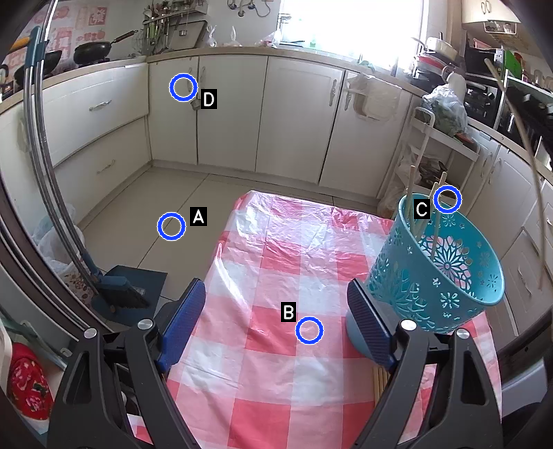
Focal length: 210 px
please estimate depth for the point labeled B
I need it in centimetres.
22.0
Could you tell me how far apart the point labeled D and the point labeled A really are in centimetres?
75.3
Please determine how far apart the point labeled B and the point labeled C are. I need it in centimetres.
104.6
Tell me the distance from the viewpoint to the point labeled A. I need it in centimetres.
90.4
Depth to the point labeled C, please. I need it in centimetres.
80.8
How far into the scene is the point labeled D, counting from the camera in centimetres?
90.3
